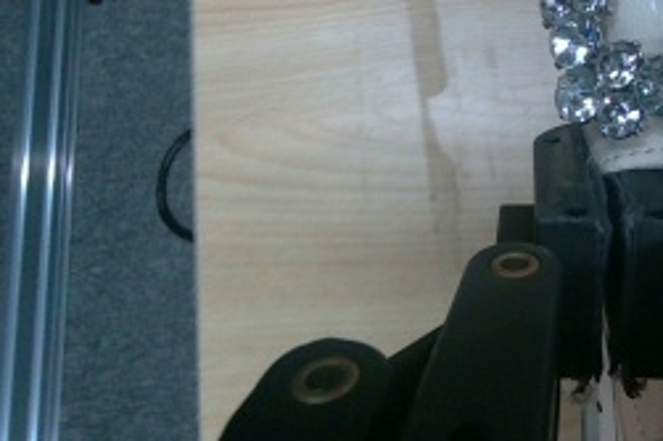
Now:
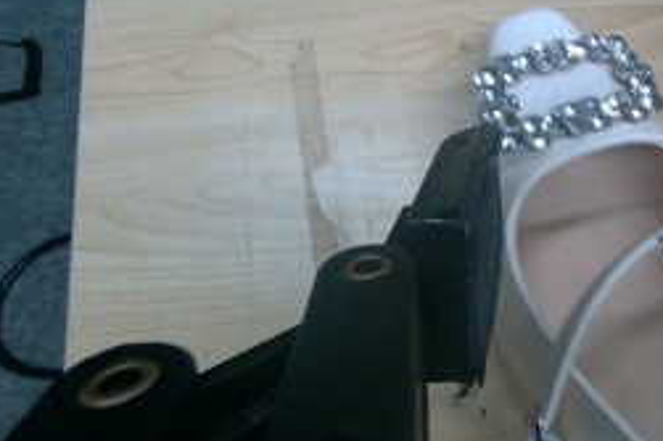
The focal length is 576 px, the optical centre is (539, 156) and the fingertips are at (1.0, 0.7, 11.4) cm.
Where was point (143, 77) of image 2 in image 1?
out of view
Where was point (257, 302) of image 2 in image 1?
[375, 243]
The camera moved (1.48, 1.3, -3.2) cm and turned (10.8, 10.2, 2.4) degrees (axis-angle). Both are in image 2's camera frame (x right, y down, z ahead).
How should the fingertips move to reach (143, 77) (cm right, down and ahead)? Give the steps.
In image 1: out of view, so can't triangulate
Estimated depth: about 21.5 cm
Right of the camera = (x - centre x) * depth / focal length = (143 - 539) * 21.5 / 576 = -14.8 cm
Down from the camera = (y - centre y) * depth / focal length = (77 - 156) * 21.5 / 576 = -2.9 cm
From the fingertips = (right, down, depth) - fingertips = (-14.8, -2.9, 21.5) - (1.0, 0.7, 11.4) = (-15.8, -3.6, 10.1) cm
Between the fingers? no
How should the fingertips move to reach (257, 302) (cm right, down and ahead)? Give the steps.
In image 1: (375, 243)
Lens distortion: small
Without the rotation = (375, 243) rotated by (-10.8, -10.2, -2.4) degrees = (251, 380)
Parallax in y = 380 - 302 = 78 px
Pixels from centre = 380 - 156 = 224 px
Depth = (focal length * move down - pixels from centre * move ahead) / parallax = (576 * 1.3 - 224 * (-3.2)) / 78 = (748.8 - (-716.8)) / 78 = 1465.6 / 78 = 18.8 cm
Right of the camera = (x - centre x) * depth / focal length = (257 - 539) * 18.8 / 576 = -9.2 cm
Down from the camera = (y - centre y) * depth / focal length = (302 - 156) * 18.8 / 576 = 4.8 cm
From the fingertips = (right, down, depth) - fingertips = (-9.2, 4.8, 18.8) - (1.0, 0.7, 11.4) = (-10.2, 4.1, 7.4) cm
Between the fingers? no
